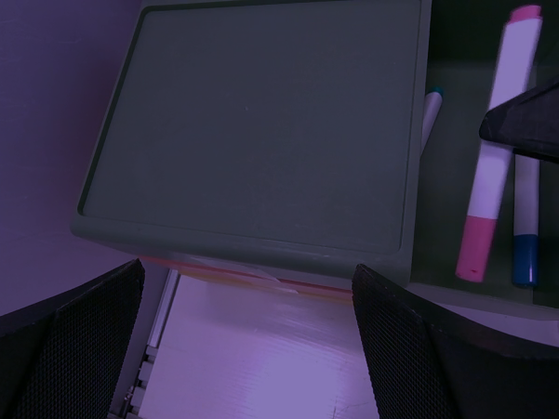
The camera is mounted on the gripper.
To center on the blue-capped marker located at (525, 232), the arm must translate right.
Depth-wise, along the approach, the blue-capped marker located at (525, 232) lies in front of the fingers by 58 mm.
